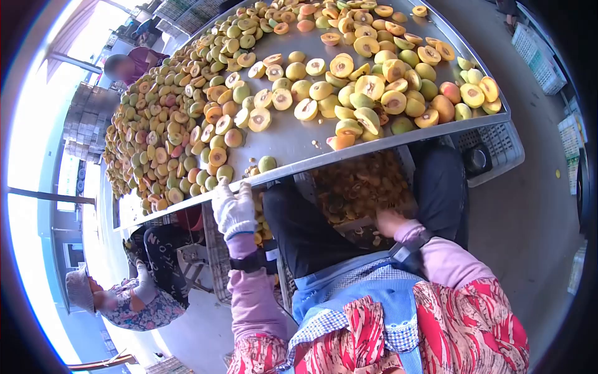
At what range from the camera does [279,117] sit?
515 millimetres

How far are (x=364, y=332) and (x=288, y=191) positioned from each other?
39.3cm

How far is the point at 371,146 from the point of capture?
0.36 metres

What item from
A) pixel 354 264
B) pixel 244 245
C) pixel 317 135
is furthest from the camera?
pixel 317 135

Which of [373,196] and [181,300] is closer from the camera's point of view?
[373,196]

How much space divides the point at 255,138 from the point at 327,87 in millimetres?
248

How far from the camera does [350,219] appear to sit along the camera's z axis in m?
0.60

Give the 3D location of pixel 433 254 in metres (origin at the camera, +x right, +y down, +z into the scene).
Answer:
(0.251, 0.119, 0.285)

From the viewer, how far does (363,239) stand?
74.8cm

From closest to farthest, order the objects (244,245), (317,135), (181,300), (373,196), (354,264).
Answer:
(244,245), (354,264), (317,135), (373,196), (181,300)

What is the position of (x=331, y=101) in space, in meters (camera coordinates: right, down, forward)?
(0.072, -0.215, 0.417)

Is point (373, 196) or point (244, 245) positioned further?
point (373, 196)

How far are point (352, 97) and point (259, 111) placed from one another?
0.838 ft

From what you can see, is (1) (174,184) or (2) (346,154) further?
(1) (174,184)

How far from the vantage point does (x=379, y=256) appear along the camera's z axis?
0.35 m

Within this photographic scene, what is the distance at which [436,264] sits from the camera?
27.2cm

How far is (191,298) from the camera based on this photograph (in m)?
1.14

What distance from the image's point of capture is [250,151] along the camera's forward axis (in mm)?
524

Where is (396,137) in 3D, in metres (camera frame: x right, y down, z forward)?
(0.186, -0.106, 0.328)

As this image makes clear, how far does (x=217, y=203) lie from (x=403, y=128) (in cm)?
42.6

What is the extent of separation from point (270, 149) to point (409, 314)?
1.550 feet

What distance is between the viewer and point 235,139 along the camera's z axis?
521 millimetres

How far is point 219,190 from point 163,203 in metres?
0.43
